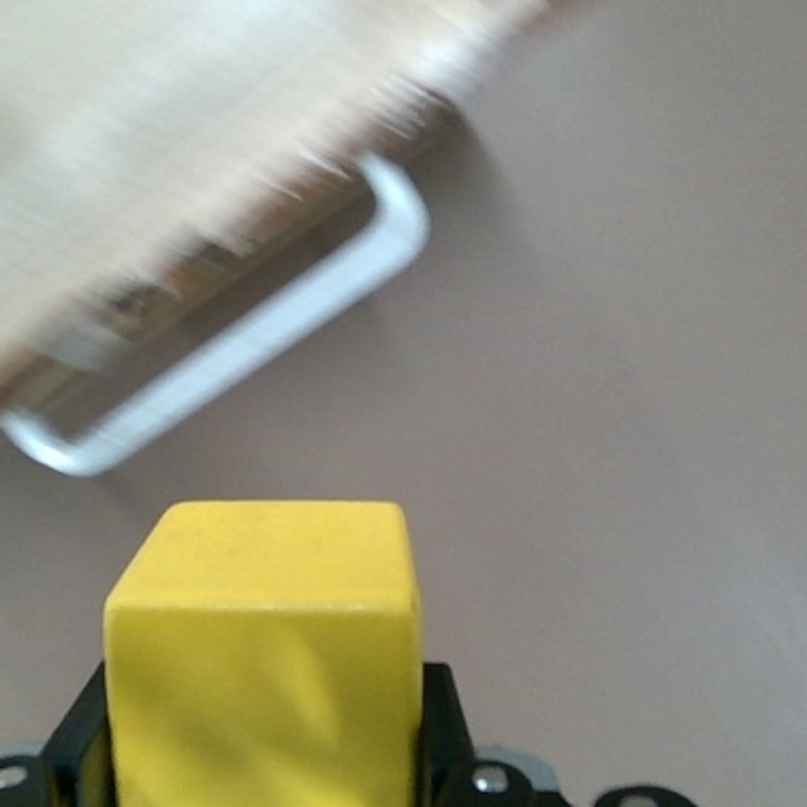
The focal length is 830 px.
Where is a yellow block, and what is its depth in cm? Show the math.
Location: (265, 660)
Opposite edges: (109, 687), (419, 687)
Span in the image = 419 − 109 = 310 px
Real span ≈ 4.8 cm
Distance from the camera = focal length × real span ÷ span in the image = 830 × 4.8 ÷ 310 = 12.9 cm
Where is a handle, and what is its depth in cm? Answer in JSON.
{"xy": [393, 238], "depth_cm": 29.0}
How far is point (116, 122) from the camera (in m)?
0.30
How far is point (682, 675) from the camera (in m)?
0.46
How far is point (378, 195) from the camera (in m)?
0.33
